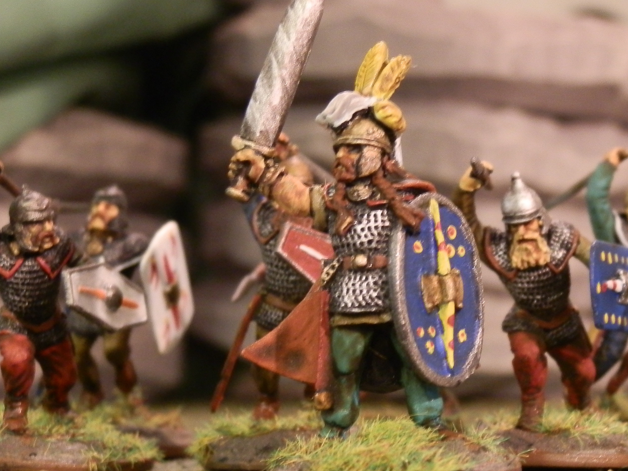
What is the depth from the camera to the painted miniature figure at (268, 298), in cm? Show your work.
Opposite edges: (297, 145), (254, 416)
Actual size across the line of sight ~ 3.2 cm
Size in the image = sqrt((297 - 254)**2 + (416 - 145)**2) = 274 px
Focal length ~ 1900 px
Distance = focal length * actual size / size in the image = 1900 * 3.2 / 274 = 22.2 cm
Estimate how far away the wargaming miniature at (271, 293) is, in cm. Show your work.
Opposite edges: (298, 148), (255, 418)
Actual size across the line of sight ~ 3.2 cm
Size in the image = sqrt((298 - 255)**2 + (418 - 148)**2) = 273 px
Distance = focal length * actual size / size in the image = 1900 * 3.2 / 273 = 22.3 cm
